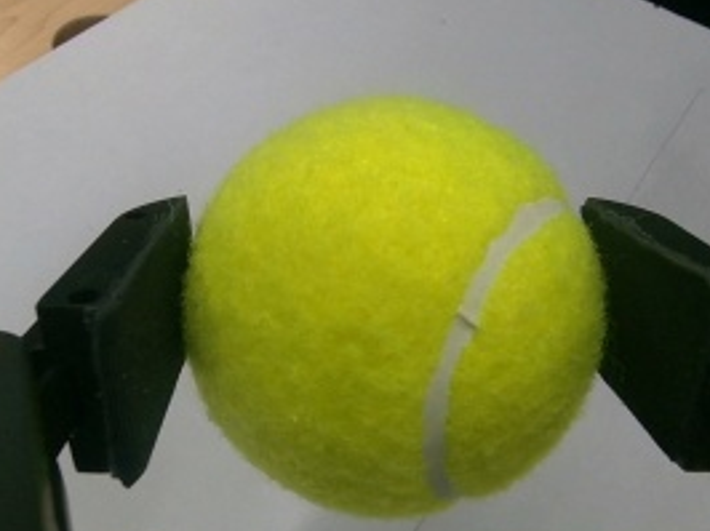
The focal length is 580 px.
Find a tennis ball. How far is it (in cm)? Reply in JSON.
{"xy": [396, 276], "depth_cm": 7.7}
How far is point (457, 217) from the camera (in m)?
0.079
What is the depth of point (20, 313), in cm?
23.6
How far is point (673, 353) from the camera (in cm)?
8.5
